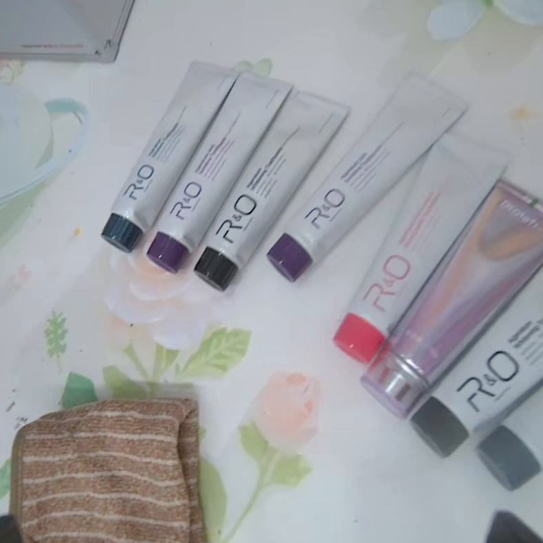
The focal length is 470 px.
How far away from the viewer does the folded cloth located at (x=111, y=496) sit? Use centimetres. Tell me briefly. That's 29.5 cm.
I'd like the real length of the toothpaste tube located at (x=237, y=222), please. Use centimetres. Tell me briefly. Somewhere around 16.3 cm.
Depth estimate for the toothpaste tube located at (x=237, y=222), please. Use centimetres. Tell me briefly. That's 34.1 cm.
